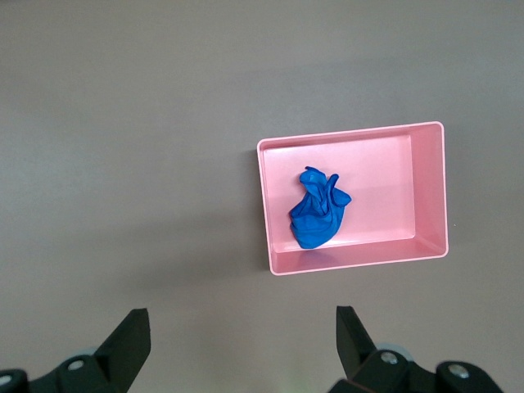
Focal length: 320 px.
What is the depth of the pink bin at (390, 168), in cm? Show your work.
Real span ≈ 33.7 cm
Opposite edges: (263, 207), (444, 189)
Apparent span = √((444 - 263)² + (207 - 189)²) = 182 px
Distance = focal length · real span / apparent span = 320 · 33.7 / 182 = 59.3 cm
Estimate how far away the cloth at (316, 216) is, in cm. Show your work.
Real span ≈ 14.9 cm
Opposite edges: (308, 248), (327, 180)
Apparent span = √((327 - 308)² + (248 - 180)²) = 71 px
Distance = focal length · real span / apparent span = 320 · 14.9 / 71 = 67.2 cm
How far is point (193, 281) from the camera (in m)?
0.669
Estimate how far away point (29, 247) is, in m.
0.658
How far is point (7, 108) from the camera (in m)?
0.622
